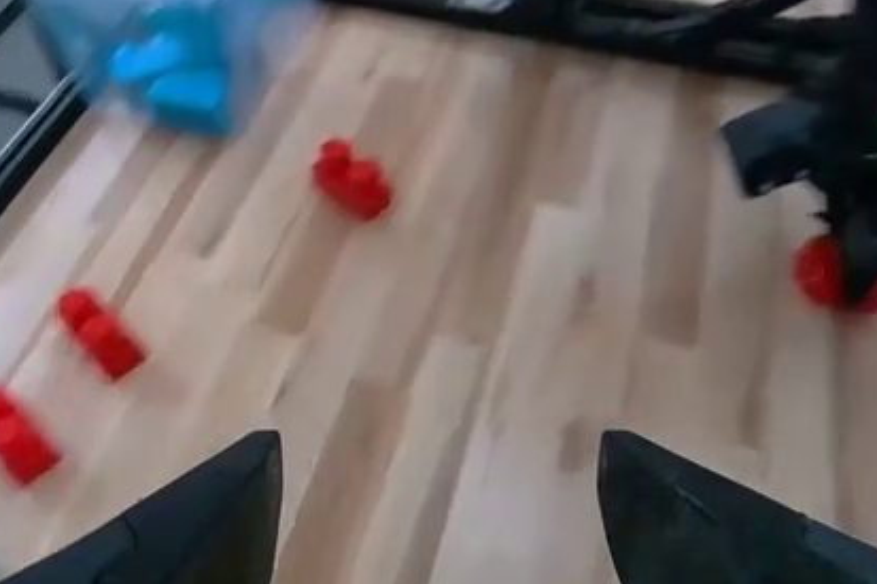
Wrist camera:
The red two-stud block at (349, 179) is roughly 1.6 in across.
At full length, the red two-stud block at (349, 179) measures close to 2.6 in.
